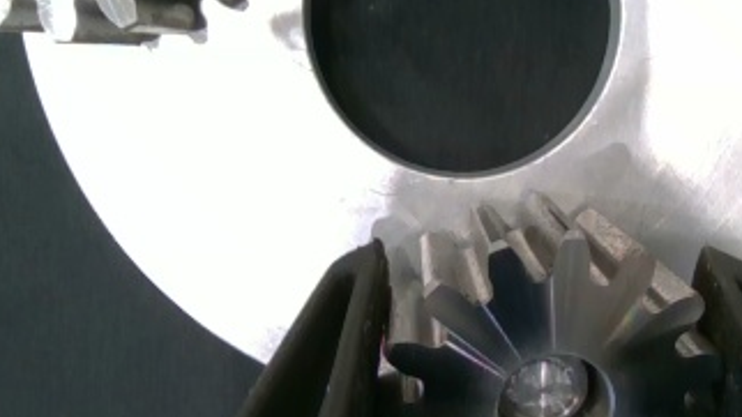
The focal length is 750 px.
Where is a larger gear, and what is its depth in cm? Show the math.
Position in the image: (551, 351)
Edges: (404, 375), (715, 375)
Size in the image = 715 − 404 = 311 px
True size ≈ 4.5 cm
Depth = focal length × true size ÷ size in the image = 750 × 4.5 ÷ 311 = 10.9 cm
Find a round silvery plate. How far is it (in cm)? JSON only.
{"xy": [238, 183], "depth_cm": 13.0}
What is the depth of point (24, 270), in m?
0.137
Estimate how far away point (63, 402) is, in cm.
14.5
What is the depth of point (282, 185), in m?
0.131
